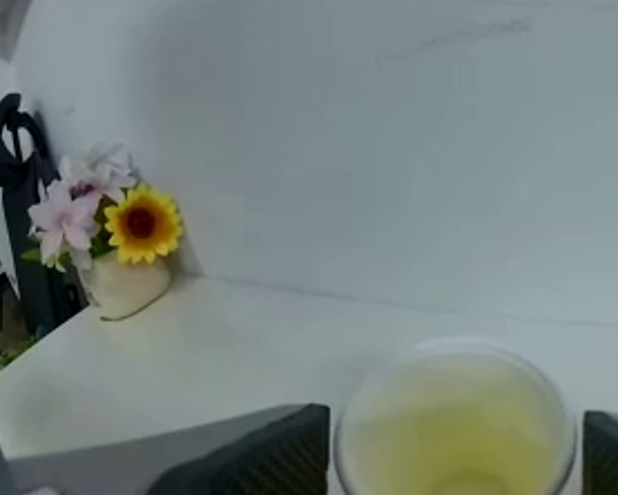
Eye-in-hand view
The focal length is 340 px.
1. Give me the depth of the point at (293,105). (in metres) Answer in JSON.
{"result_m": 0.258}
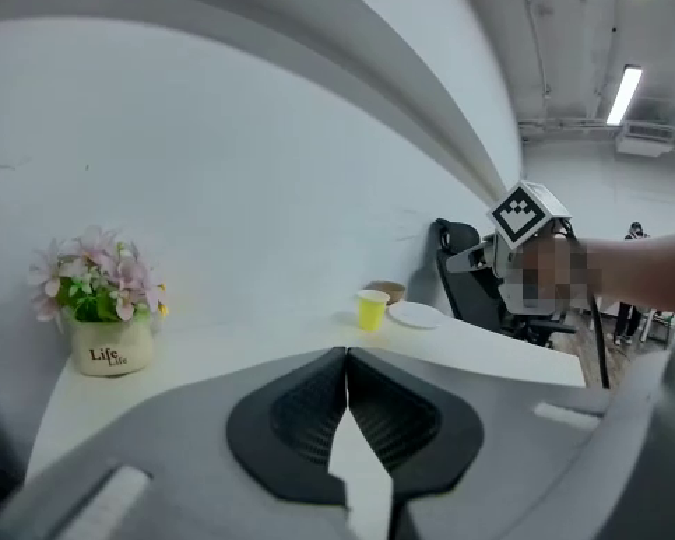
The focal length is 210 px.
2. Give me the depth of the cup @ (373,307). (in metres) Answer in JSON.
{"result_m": 0.451}
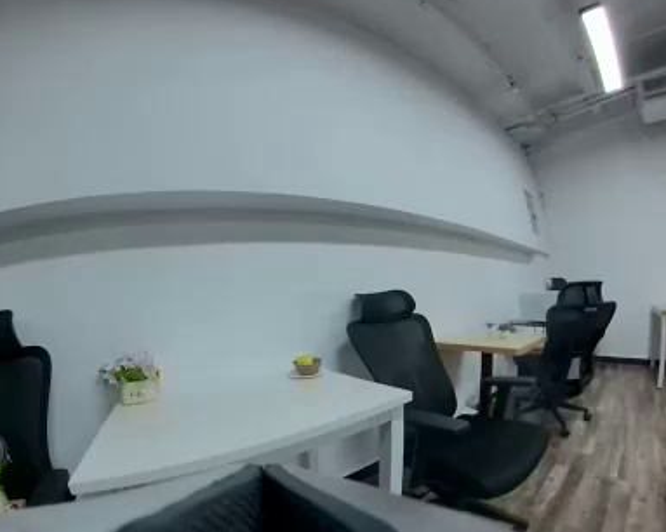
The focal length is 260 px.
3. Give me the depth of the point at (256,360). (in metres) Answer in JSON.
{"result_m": 1.012}
